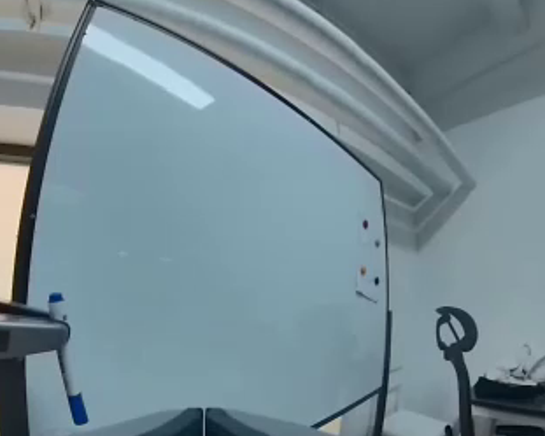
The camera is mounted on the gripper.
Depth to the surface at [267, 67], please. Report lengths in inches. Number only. 38.1
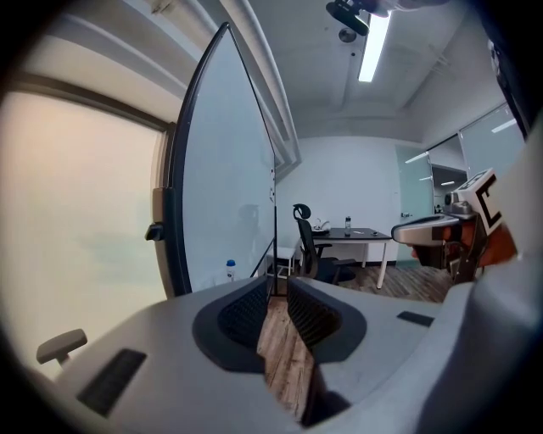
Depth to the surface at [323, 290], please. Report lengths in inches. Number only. 2.9
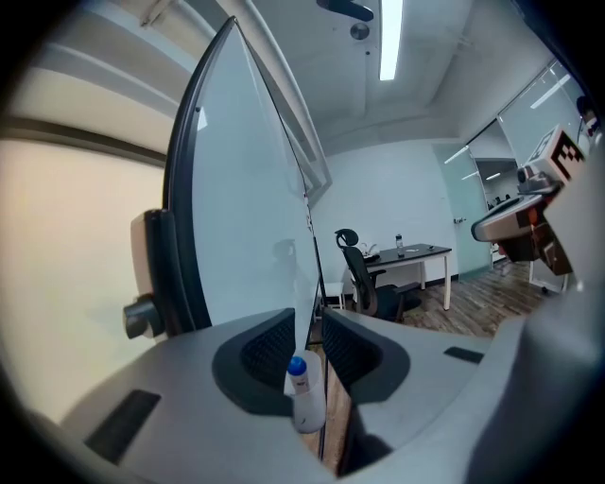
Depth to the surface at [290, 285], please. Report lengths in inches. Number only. 13.4
